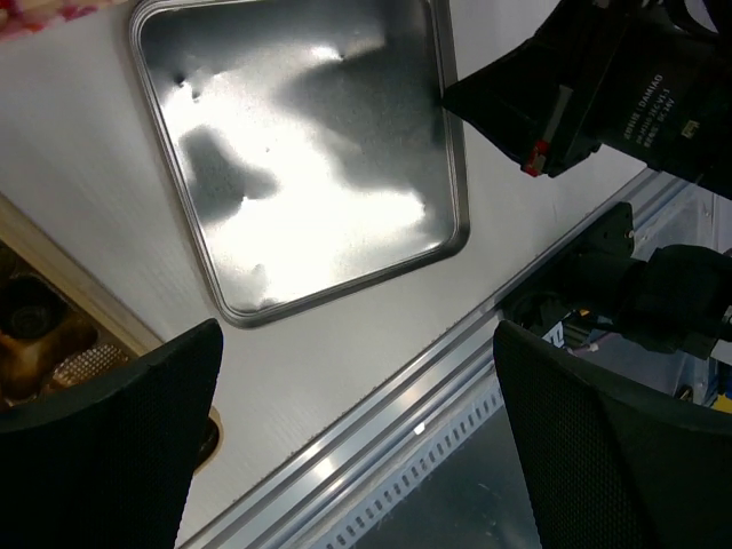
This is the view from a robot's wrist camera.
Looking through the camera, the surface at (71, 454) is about 7.2 cm away.
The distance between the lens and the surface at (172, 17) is 22.1 cm.
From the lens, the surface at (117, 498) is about 8.5 cm away.
